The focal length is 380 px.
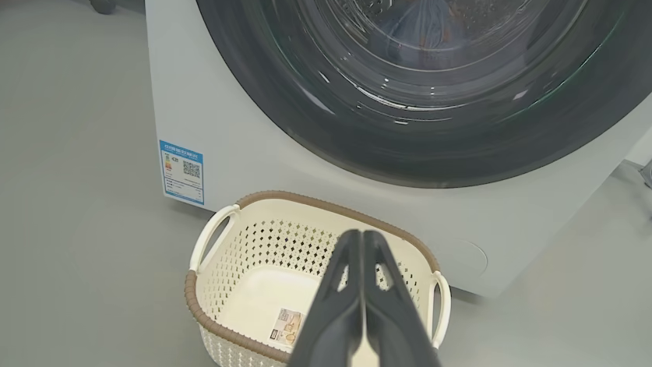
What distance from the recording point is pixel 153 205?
2.155 feet

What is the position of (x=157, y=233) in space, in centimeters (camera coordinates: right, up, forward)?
(-26.4, -8.0, 61.5)

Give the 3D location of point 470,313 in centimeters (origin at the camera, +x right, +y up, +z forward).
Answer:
(24.9, -22.5, 62.8)

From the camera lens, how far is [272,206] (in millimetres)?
534

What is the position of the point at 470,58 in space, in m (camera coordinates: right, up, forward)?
(0.169, 0.145, 0.432)

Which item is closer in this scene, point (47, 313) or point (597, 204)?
point (47, 313)

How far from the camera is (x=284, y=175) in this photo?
21.81 inches

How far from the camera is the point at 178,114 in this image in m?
0.536

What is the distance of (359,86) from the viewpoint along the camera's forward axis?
0.451m

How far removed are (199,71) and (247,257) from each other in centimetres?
26.3

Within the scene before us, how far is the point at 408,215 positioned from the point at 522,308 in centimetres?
32.3

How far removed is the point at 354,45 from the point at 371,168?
148 mm

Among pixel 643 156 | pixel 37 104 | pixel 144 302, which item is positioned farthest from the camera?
pixel 643 156

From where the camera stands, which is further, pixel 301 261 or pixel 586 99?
pixel 301 261

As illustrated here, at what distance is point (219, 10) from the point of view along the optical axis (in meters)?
0.410

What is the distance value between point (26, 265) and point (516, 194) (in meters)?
0.665

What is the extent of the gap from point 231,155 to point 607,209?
101.8 centimetres

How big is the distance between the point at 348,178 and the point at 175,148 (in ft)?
0.851

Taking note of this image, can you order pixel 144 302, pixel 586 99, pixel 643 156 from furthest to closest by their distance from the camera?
pixel 643 156 → pixel 144 302 → pixel 586 99

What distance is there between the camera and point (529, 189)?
0.475 meters

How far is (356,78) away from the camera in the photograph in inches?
17.78

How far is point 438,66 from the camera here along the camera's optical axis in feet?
1.468

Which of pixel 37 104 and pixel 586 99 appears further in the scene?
pixel 37 104
